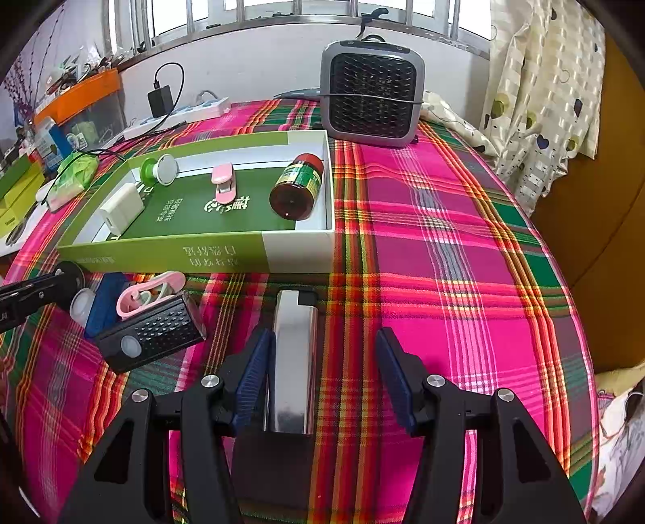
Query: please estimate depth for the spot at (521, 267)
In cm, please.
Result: 15.6 cm
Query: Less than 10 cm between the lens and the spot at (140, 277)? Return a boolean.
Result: false
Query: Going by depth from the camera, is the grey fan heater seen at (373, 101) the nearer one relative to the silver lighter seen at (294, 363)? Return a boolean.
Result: false
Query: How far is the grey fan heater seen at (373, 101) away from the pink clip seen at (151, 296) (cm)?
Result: 27.2 cm
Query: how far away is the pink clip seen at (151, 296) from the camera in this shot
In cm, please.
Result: 12.1 cm
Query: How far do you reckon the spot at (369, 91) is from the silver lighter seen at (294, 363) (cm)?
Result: 26.3 cm
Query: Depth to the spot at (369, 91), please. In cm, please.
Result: 21.8 cm
